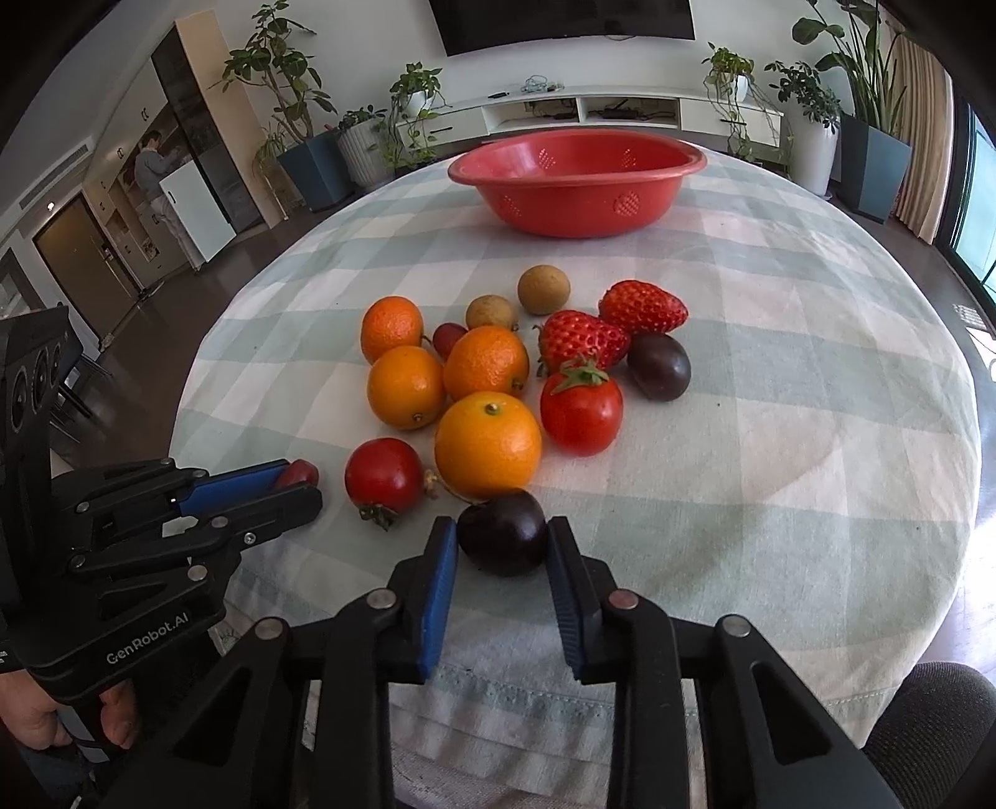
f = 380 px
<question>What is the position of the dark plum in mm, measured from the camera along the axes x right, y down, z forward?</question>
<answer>63, -26, 140</answer>
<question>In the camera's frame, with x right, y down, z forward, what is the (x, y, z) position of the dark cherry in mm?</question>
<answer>1, 31, 108</answer>
